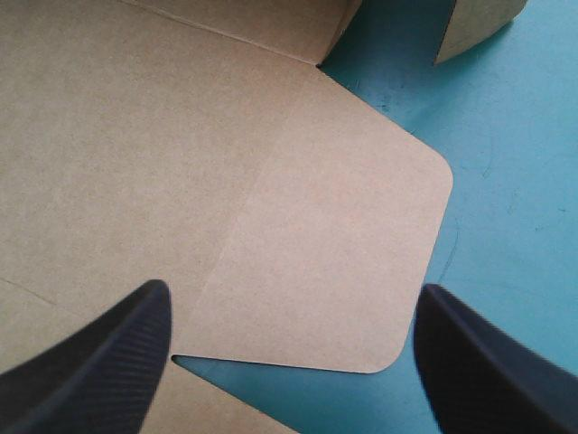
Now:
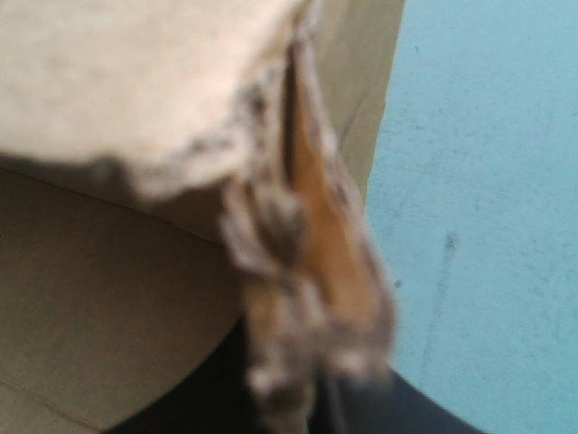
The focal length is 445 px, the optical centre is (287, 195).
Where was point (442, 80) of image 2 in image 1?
out of view
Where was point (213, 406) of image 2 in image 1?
on the gripper
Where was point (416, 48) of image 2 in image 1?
out of view
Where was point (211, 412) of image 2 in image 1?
on the gripper
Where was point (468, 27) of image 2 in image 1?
out of view
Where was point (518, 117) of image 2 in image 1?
out of view
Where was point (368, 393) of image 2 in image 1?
on the gripper
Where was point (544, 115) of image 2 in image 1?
out of view
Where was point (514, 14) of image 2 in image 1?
out of view
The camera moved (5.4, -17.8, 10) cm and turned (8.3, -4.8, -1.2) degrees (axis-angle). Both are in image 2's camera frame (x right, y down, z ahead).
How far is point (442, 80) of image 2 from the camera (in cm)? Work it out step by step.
Same point in image 1: out of view, so can't triangulate
Estimated depth ~ 29.3 cm
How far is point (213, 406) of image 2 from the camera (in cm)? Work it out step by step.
Same point in image 1: it moves with the camera, so can't triangulate
Estimated depth ~ 6.5 cm
